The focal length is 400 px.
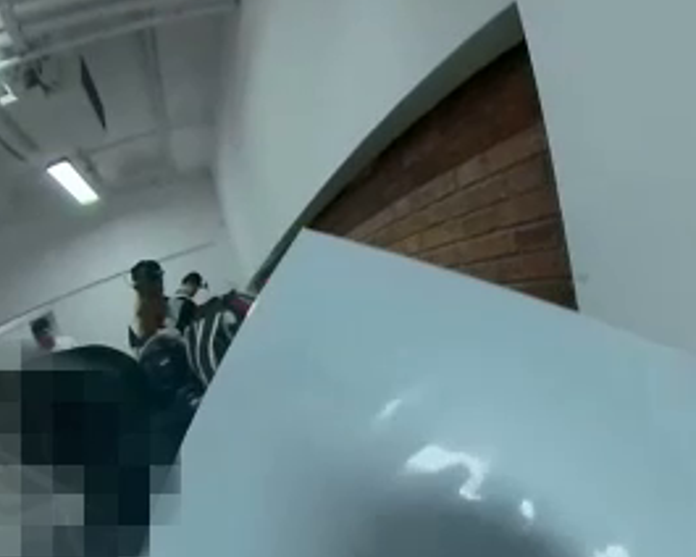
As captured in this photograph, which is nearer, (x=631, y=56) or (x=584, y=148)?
(x=631, y=56)

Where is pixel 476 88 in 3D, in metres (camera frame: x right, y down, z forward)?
(0.239, -0.411, 0.814)

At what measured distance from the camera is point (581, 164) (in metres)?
0.397

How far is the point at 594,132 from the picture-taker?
373 mm

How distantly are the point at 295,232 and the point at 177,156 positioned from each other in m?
3.214

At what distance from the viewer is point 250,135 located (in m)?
2.442

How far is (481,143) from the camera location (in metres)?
0.835

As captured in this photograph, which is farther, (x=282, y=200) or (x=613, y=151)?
(x=282, y=200)

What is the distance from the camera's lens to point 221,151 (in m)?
3.784

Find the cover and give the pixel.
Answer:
(497,482)

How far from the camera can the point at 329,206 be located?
72.40 inches

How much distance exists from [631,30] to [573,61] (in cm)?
7.8

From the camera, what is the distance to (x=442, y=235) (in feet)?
3.494

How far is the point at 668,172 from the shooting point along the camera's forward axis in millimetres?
296

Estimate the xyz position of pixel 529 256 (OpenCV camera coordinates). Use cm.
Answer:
(35.7, -5.9, 76.5)

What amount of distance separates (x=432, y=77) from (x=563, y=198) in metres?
0.439

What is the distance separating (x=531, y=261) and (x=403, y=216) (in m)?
0.550

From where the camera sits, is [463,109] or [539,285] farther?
[463,109]
